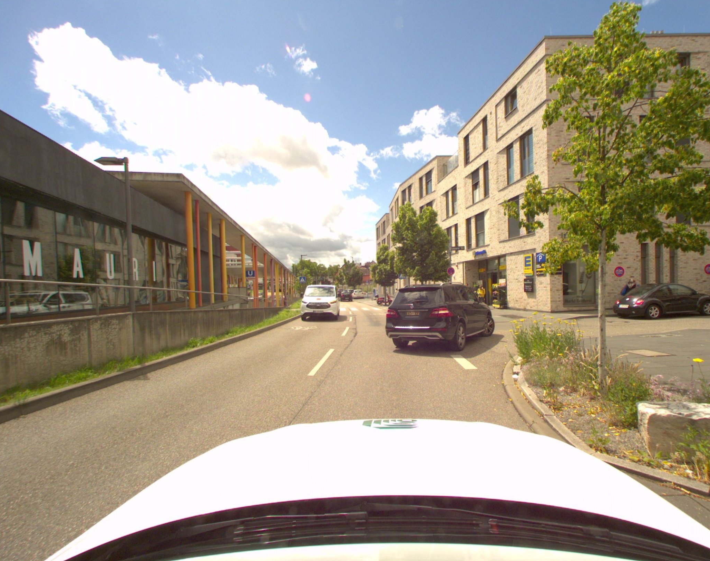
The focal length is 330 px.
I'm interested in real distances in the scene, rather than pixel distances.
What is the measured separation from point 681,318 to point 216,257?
2638 centimetres

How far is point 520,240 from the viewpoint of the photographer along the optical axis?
19.4 meters

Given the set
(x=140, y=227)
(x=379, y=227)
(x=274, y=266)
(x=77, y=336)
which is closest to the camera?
(x=77, y=336)

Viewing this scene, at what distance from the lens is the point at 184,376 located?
6301mm

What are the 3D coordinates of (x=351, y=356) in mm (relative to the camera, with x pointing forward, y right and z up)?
(8100, -59, -1822)

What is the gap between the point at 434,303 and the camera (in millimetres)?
7895

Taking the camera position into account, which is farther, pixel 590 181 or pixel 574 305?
pixel 574 305

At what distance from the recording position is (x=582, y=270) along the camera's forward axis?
17.0 m

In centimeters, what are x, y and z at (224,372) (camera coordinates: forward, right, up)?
(668, -248, -176)

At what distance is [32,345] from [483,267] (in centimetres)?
2708

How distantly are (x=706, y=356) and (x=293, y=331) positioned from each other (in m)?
11.6

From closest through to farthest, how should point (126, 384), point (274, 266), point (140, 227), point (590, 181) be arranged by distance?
point (590, 181) → point (126, 384) → point (140, 227) → point (274, 266)

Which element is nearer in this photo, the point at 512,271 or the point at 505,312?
the point at 505,312

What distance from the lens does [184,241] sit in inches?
718

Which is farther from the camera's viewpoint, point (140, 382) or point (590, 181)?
point (140, 382)

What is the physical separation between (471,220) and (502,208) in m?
23.4

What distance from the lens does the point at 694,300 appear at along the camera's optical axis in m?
12.8

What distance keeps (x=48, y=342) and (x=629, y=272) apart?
22.4 meters

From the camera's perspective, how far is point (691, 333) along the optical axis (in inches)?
339

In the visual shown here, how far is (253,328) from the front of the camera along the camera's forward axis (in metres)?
13.2

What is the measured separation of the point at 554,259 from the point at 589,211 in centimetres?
179

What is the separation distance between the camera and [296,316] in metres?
19.5

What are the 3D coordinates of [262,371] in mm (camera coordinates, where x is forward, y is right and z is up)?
(6621, -1763, -1759)
